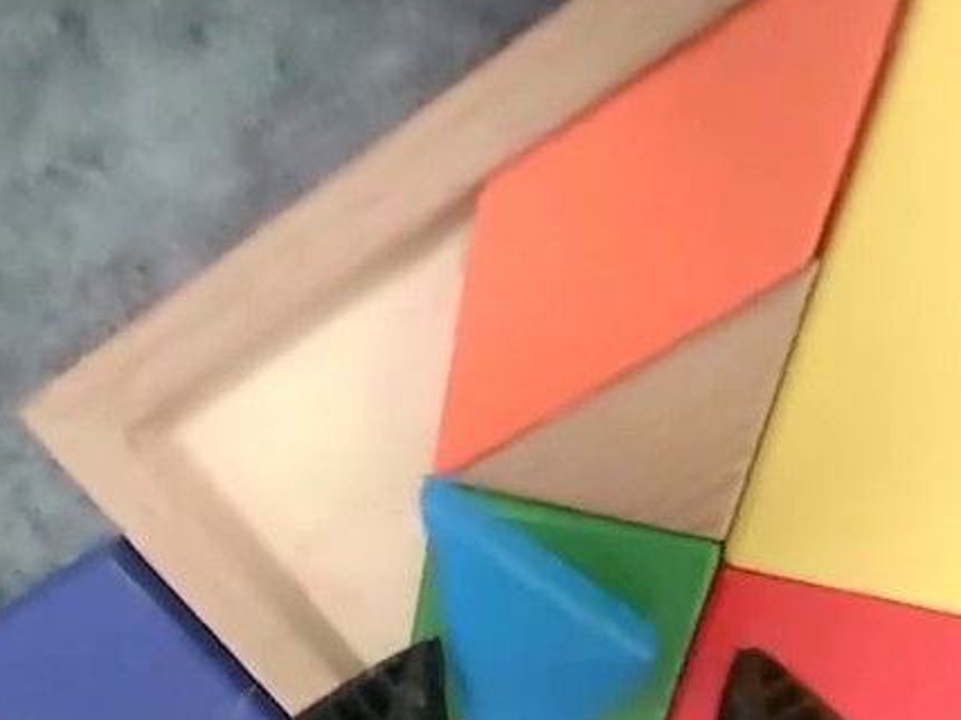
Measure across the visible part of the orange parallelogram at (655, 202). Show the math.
Real size ≈ 2.6 cm
Edges: (593, 111), (730, 311)
Apparent size = sqrt((730 - 593)^2 + (311 - 111)^2) = 242 px
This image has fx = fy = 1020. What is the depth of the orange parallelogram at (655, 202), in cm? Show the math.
Distance = focal length * real size / apparent size = 1020 * 2.6 / 242 = 11.0 cm
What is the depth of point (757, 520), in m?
0.12
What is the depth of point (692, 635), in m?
0.13
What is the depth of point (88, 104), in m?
0.11
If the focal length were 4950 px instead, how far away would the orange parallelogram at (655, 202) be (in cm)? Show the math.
Distance = focal length * real size / apparent size = 4950 * 2.6 / 242 = 53.2 cm
